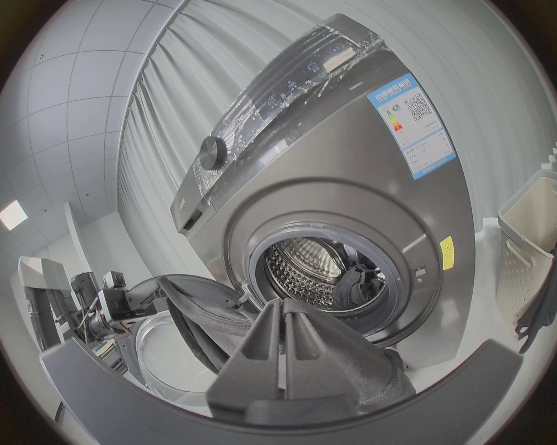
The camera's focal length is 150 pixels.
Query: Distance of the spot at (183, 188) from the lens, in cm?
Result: Approximately 32.7 cm.
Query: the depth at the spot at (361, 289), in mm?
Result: Approximately 383 mm.
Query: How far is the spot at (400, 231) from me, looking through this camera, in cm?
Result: Approximately 17.0 cm.
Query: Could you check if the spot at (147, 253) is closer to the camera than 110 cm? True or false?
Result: False.
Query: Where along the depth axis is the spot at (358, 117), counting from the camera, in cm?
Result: Approximately 13.5 cm.
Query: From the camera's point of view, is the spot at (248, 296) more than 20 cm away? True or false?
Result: True.
